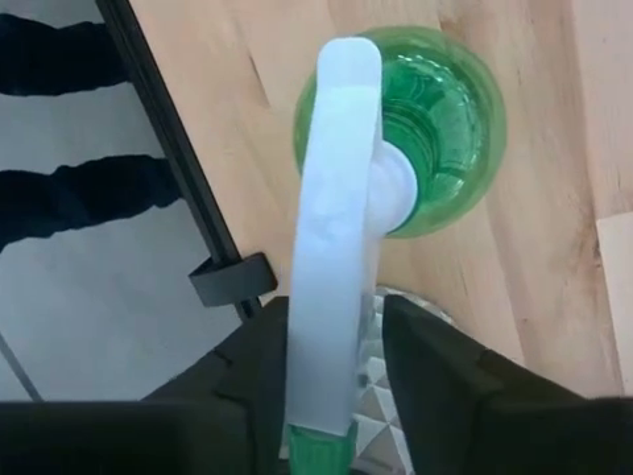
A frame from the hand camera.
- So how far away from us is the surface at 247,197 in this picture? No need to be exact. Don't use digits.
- two hundred fifty-nine millimetres
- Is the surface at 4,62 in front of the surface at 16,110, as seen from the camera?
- yes
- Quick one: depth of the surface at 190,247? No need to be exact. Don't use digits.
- one thousand two hundred thirty-one millimetres
